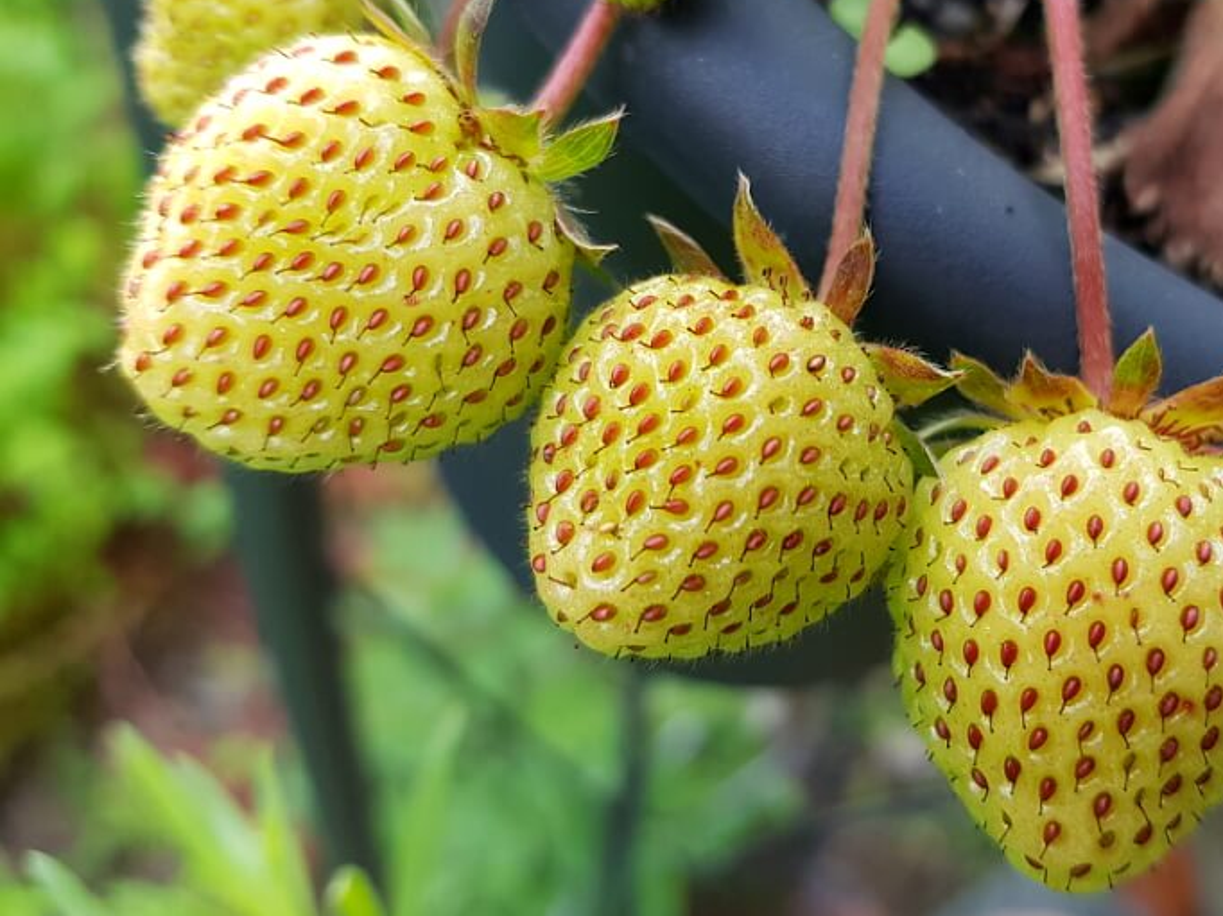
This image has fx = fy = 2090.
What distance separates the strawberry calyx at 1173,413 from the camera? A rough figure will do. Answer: 13 cm
